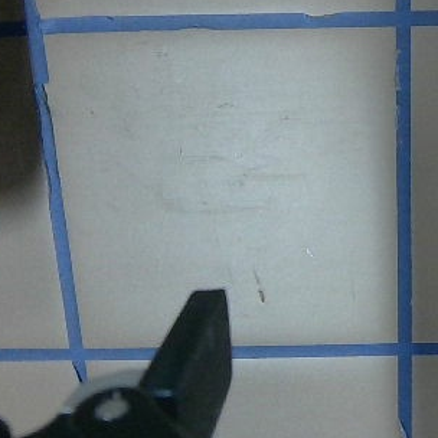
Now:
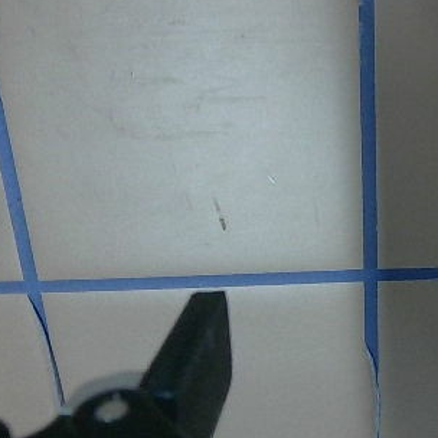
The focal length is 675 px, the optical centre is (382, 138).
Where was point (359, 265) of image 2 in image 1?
[393, 339]
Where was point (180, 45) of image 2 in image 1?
[228, 126]
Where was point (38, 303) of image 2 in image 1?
[82, 370]
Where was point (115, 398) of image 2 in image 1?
on the gripper
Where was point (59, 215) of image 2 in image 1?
[107, 285]
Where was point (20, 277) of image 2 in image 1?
[67, 344]
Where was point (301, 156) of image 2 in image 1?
[339, 232]
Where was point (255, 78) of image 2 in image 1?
[297, 157]
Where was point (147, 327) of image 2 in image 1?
hidden
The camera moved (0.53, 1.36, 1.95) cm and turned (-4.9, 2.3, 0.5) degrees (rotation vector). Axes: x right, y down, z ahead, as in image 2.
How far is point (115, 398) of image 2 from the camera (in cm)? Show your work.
In image 1: it moves with the camera, so can't triangulate
Estimated depth: about 10.0 cm
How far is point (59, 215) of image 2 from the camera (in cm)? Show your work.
In image 1: (107, 285)
Lens distortion: small
Corrected for the turn = (107, 285) rotated by (4.9, -2.3, -0.5) degrees = (80, 230)
Parallax in x = 80 - 59 = 21 px
Pixels from centre = 80 - 382 = -302 px
Depth = (focal length * move right - pixels from centre * move ahead) / parallax = (675 * 0.53 - (-302) * 1.95) / 21 = (357.75 - (-588.9)) / 21 = 946.65 / 21 = 45.1 cm
